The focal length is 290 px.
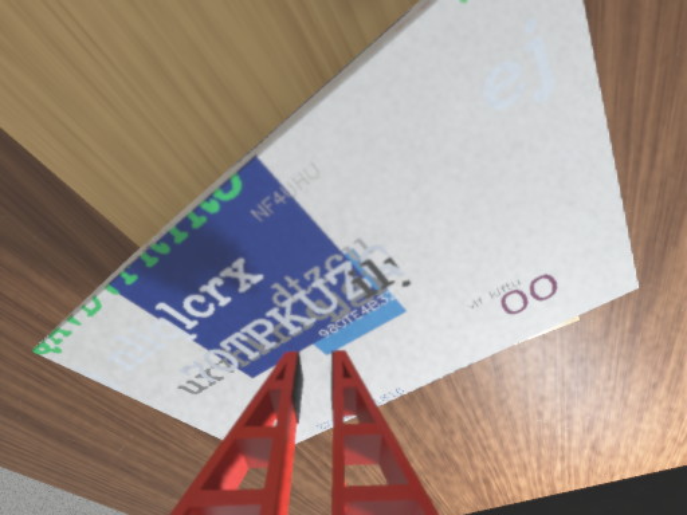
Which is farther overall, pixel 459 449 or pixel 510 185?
pixel 459 449

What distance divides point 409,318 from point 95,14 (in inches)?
7.18

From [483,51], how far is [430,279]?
69mm

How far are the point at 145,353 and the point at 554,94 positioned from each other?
16.6 cm

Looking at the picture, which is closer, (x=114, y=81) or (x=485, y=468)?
(x=114, y=81)

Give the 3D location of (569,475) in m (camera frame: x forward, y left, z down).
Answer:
(0.419, -0.329, 0.318)

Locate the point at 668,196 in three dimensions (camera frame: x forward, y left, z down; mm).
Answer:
(183, -207, -39)

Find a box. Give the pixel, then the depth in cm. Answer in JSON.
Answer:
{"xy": [380, 225], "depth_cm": 9.4}

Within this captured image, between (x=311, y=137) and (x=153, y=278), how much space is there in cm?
7.3

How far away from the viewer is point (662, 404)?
0.324m

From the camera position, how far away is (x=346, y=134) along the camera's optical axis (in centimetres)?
7.8

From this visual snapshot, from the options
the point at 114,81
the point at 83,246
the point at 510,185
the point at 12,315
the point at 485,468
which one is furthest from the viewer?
the point at 485,468

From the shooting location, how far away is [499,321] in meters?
0.121

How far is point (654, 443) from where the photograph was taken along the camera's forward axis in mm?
377

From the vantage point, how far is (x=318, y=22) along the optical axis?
126 mm

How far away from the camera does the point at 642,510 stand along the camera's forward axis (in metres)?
0.408

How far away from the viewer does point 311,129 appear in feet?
0.252

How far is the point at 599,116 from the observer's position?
7.9 centimetres
